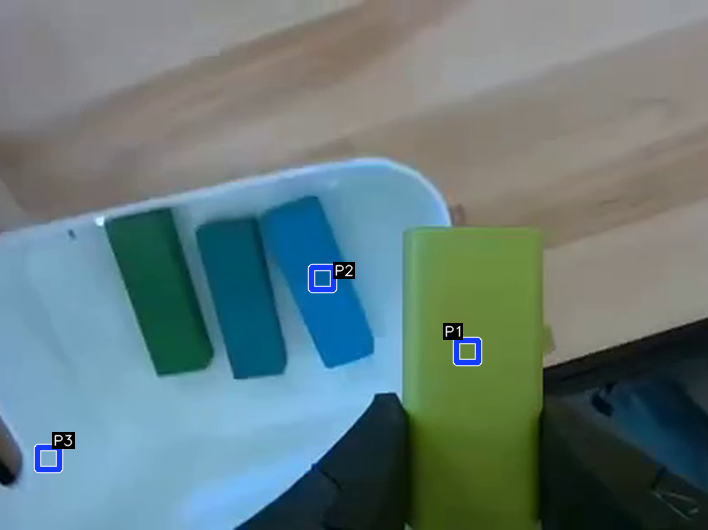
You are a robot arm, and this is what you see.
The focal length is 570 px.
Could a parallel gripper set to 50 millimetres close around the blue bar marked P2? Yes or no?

Yes

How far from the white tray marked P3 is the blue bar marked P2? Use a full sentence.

The actual distance between the blue bar marked P2 and the white tray marked P3 is close to 151 millimetres.

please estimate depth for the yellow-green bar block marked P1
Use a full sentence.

From the viewpoint of this photo, the yellow-green bar block marked P1 is 98 millimetres away.

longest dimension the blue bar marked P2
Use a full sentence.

Physically, the blue bar marked P2 is about 76 millimetres in length.

